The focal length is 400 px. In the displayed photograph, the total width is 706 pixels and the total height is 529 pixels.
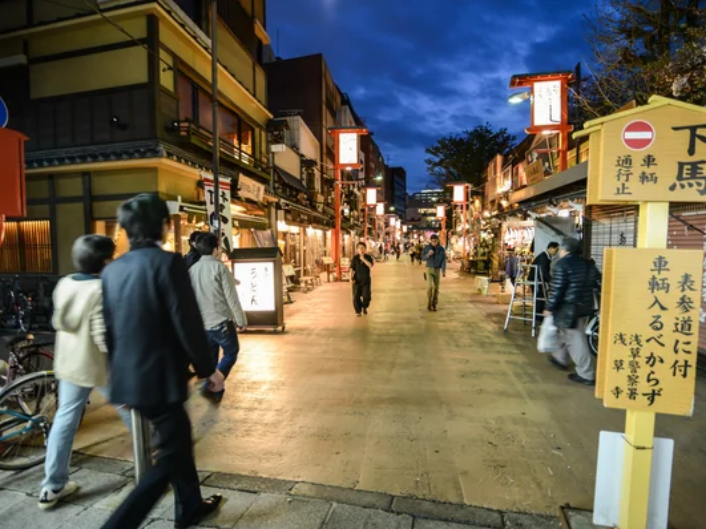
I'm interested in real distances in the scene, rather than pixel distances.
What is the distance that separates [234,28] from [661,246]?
53.5 ft

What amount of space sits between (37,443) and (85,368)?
181 centimetres

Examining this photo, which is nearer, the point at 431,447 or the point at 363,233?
the point at 431,447

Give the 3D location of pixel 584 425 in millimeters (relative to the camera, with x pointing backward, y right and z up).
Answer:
(-4130, 2475, -1726)

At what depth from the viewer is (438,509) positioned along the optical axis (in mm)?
2897

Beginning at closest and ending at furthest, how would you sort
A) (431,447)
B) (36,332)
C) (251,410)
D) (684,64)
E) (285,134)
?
(431,447)
(251,410)
(684,64)
(36,332)
(285,134)

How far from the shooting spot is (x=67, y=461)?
3.16m

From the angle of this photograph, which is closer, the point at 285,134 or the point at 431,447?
the point at 431,447

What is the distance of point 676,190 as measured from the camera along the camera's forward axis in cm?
229

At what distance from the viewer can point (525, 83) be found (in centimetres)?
1233

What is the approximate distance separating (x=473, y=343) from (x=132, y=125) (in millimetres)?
10248

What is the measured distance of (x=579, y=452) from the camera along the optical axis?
11.9ft

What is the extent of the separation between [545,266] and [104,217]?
1138cm

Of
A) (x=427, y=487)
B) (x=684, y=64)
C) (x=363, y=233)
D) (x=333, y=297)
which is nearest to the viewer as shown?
(x=427, y=487)

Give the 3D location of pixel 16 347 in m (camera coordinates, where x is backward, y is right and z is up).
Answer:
(-4.40, -3.57, -0.88)

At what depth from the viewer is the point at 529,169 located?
1303 centimetres

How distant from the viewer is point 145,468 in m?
2.78

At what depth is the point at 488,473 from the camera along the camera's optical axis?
3.34 meters

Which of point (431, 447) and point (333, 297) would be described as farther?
point (333, 297)

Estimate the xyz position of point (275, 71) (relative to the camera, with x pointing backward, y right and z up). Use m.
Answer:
(-31.58, -6.01, 15.22)

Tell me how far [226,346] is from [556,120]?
11797 millimetres

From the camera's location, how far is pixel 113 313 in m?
2.35

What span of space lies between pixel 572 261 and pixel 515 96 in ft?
30.7
